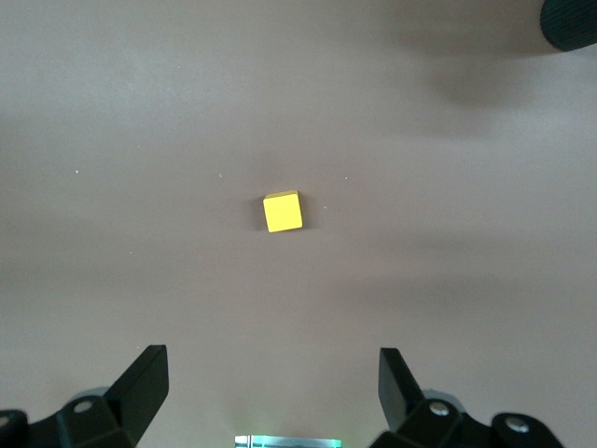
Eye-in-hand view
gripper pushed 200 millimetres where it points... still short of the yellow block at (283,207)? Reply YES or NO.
YES

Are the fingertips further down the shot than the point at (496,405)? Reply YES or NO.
NO

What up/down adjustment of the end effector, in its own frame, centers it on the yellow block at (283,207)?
44 millimetres up

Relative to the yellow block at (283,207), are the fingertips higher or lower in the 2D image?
lower

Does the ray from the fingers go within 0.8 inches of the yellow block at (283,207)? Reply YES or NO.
NO

